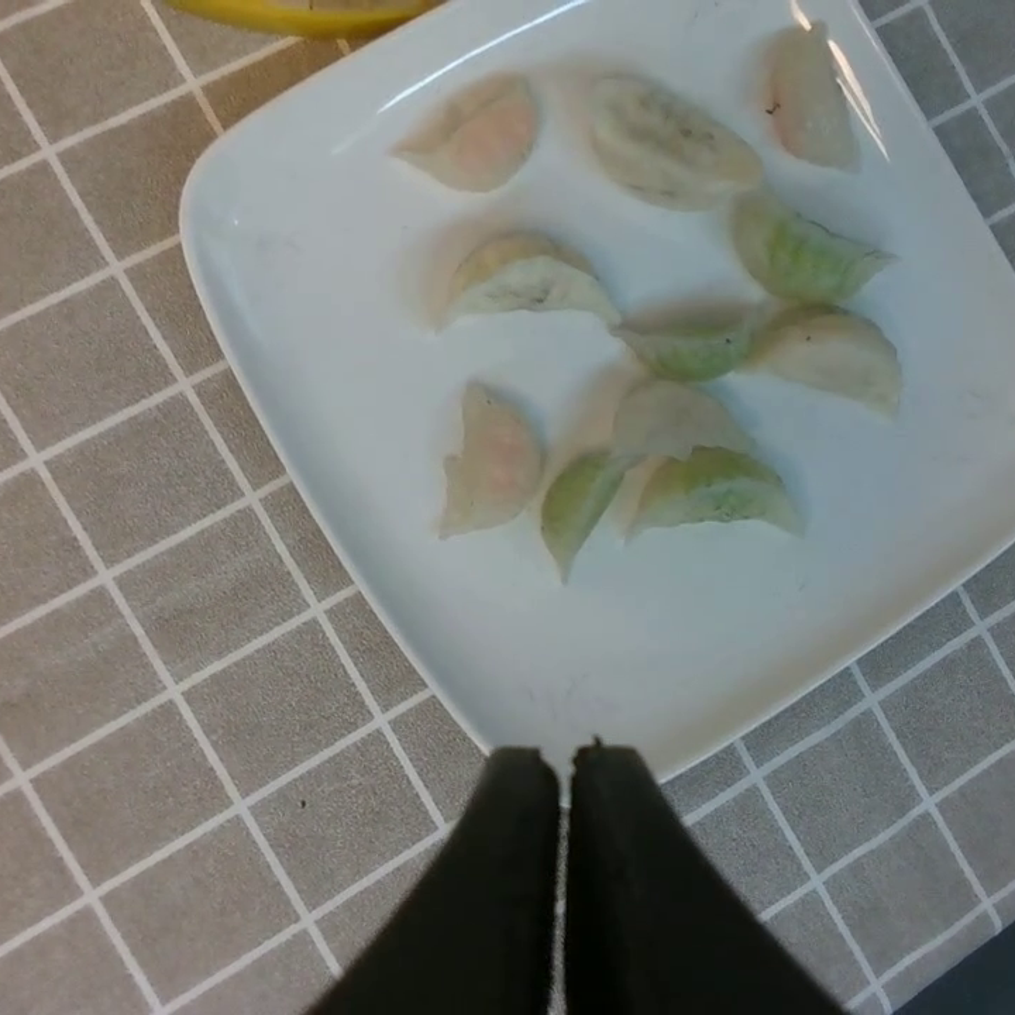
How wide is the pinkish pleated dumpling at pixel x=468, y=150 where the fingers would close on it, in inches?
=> roughly 1.6 in
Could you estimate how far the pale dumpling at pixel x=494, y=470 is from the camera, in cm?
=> roughly 38.3 cm
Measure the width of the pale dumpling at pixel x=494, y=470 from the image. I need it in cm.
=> roughly 2.9 cm
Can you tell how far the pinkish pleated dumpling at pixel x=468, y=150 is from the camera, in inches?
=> roughly 15.3 in
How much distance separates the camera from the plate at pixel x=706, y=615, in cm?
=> roughly 39.5 cm
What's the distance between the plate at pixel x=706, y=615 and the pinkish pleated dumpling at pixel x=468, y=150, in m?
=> roughly 0.161 m
